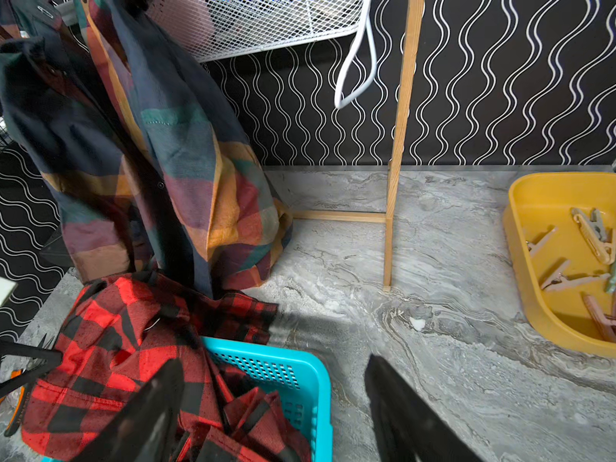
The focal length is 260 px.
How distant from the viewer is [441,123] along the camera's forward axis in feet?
1.764

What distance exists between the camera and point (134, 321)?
0.974 ft

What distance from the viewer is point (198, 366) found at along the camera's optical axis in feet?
1.012

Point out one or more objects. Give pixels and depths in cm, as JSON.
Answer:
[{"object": "yellow tray", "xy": [542, 320], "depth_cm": 36.3}]

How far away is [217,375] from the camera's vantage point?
32.1cm

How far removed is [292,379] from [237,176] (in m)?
0.267

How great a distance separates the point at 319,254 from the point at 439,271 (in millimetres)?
203

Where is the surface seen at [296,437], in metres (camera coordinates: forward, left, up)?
(0.333, 0.017, -0.245)

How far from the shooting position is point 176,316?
1.090 ft

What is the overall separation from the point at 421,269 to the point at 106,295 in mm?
480

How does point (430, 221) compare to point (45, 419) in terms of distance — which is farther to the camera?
point (430, 221)

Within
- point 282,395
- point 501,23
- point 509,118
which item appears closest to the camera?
point 282,395

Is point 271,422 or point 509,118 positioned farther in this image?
point 509,118

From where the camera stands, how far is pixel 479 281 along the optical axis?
44.2 centimetres

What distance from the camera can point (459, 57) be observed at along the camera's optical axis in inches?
17.74

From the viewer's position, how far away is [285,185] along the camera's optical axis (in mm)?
630

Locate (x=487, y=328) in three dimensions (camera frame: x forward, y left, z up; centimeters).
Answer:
(40.4, -25.2, -13.0)

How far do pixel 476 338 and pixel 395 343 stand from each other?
108 millimetres
